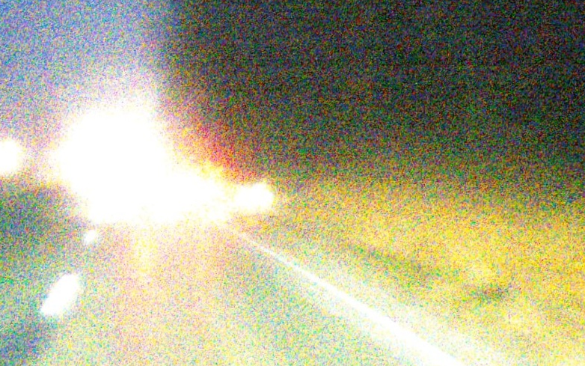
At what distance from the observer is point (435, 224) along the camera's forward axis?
2074 centimetres

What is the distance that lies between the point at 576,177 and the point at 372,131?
57.5ft

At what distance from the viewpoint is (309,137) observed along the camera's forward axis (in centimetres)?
5034

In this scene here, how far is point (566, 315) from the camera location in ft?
39.1

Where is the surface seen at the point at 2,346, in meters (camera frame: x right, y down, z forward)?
(-2.68, 1.44, 11.03)

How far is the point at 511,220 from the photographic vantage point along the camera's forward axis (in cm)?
1846

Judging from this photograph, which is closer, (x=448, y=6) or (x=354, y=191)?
(x=448, y=6)

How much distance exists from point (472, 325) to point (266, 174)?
24065 mm

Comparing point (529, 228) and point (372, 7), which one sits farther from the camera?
point (372, 7)

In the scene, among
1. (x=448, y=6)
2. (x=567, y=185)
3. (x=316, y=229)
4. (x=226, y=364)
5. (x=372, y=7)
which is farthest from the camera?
(x=372, y=7)

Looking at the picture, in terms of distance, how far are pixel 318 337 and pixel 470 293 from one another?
296cm

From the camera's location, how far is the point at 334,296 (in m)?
16.0

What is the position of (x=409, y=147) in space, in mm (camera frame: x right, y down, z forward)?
(2992, -888, 31430)

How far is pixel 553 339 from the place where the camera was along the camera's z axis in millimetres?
10395

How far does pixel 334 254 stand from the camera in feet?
72.0

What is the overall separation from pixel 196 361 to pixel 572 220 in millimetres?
7599

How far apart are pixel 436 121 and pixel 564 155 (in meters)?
10.4

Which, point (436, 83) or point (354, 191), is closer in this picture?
point (436, 83)

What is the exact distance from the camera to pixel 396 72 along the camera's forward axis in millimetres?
32419

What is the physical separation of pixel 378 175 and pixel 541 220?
16.1 meters

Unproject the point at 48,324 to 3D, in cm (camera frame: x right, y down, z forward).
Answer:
(-271, 150, 1329)

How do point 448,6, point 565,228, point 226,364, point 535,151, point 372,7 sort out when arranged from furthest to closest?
point 372,7
point 448,6
point 535,151
point 565,228
point 226,364

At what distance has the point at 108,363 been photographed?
32.2 ft
